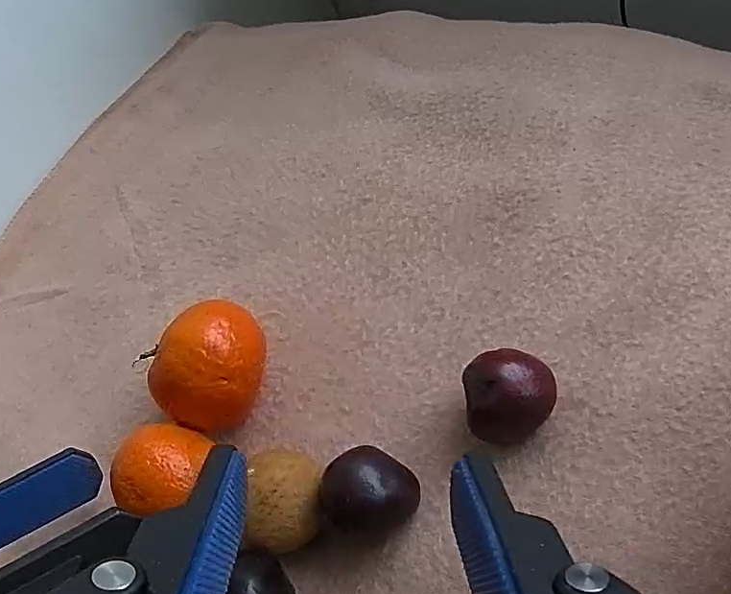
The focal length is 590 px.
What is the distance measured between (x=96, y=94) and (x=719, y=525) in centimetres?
38.1

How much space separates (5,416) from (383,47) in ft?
0.814

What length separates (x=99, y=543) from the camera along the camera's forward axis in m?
0.126

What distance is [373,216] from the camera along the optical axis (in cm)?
21.1

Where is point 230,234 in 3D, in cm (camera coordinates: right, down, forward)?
(-5.5, -2.6, 23.5)

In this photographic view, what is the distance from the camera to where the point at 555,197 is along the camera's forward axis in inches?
7.26

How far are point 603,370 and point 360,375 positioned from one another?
72 mm

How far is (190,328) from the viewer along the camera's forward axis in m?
0.168

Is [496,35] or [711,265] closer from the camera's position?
[711,265]

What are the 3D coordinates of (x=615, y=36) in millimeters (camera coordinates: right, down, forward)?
(107, -111, 218)

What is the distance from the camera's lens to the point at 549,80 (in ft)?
0.706

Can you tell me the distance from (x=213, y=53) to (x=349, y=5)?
0.622 feet

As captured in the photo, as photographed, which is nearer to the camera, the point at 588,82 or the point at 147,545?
the point at 147,545

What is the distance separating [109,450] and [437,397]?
0.392ft

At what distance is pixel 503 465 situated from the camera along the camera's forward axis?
14.6 cm

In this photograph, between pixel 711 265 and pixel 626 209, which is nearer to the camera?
pixel 711 265

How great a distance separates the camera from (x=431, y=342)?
0.175 meters

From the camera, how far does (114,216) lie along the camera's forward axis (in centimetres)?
27.7

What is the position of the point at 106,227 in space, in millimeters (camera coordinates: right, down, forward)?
(-129, -35, 274)

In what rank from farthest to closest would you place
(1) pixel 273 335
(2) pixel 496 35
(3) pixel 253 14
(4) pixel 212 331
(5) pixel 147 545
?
(3) pixel 253 14
(2) pixel 496 35
(1) pixel 273 335
(4) pixel 212 331
(5) pixel 147 545

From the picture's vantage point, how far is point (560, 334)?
16.0cm

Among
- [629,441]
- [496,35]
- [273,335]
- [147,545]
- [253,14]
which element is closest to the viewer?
[147,545]

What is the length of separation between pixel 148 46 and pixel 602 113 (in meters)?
0.298
